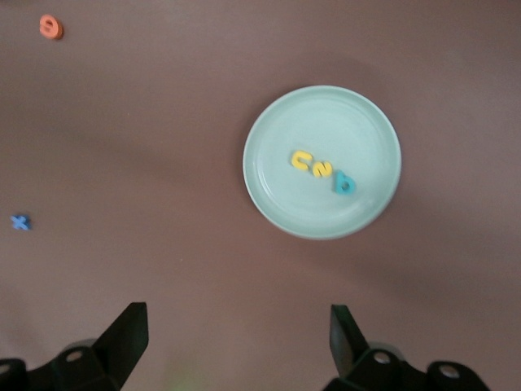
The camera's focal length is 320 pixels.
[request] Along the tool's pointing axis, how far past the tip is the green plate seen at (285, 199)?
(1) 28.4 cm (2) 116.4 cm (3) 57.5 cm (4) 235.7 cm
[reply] (1) 28.4 cm
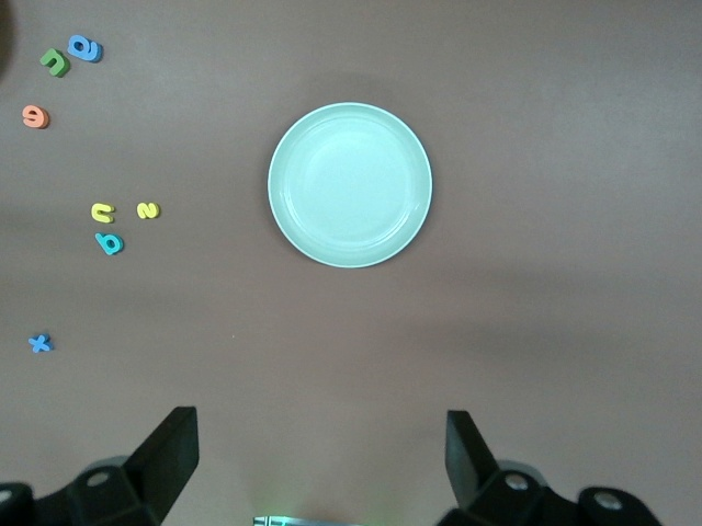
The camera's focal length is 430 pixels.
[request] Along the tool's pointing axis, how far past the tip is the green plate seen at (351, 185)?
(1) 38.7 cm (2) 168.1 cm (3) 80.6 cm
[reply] (1) 38.7 cm
